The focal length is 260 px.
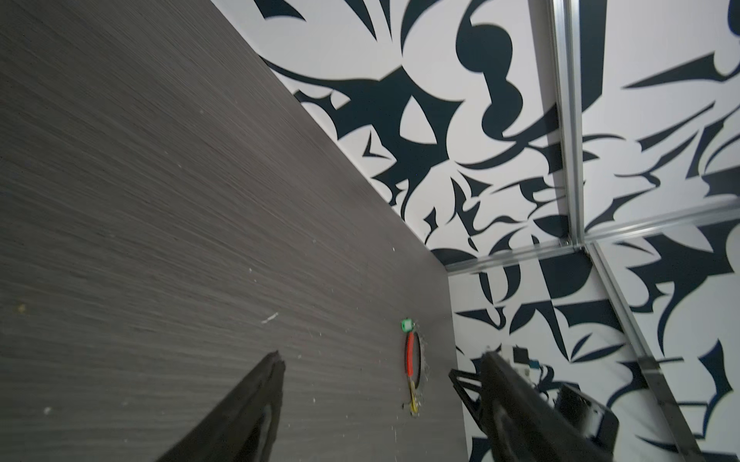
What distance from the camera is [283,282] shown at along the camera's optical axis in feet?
1.073

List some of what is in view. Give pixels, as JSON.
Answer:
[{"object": "ring", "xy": [409, 356]}]

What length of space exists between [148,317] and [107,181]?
109 millimetres

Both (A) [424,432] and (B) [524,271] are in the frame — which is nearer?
(A) [424,432]

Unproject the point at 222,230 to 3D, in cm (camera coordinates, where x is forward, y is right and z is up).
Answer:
(27.8, -17.0, -1.0)

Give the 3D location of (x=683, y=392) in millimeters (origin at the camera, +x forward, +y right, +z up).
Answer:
(575, 676, -360)

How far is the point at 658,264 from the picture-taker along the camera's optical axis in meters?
0.702

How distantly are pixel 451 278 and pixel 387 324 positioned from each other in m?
0.559

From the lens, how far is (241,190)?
12.26 inches

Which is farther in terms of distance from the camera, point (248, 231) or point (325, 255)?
point (325, 255)

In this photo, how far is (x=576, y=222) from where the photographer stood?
2.367 feet

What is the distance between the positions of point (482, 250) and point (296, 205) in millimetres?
726

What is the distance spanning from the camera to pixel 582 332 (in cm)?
71.8

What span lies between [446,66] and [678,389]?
2.734 ft

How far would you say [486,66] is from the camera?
1.449 ft

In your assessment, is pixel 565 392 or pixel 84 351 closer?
pixel 84 351

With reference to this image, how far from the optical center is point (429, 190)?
679 mm

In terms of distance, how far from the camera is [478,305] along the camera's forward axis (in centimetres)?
90.0
